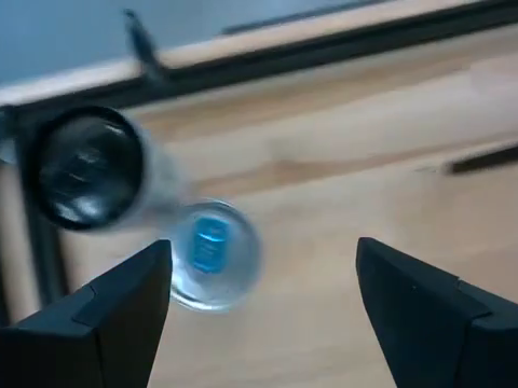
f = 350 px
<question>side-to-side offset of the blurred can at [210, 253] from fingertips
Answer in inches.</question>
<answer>left 0.8</answer>
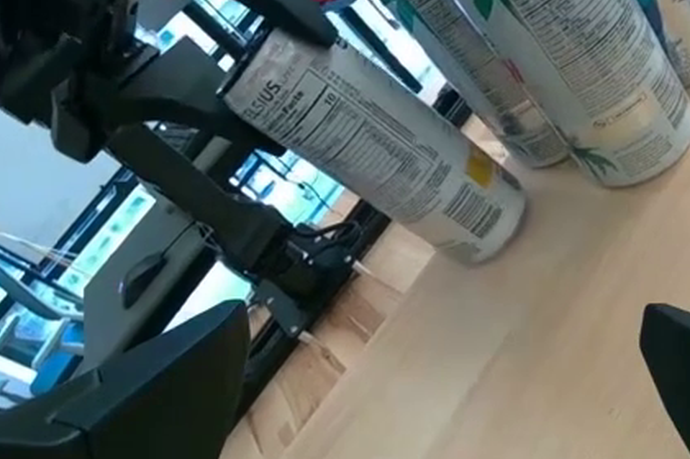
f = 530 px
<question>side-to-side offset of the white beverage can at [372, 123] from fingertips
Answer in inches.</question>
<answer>left 1.0</answer>
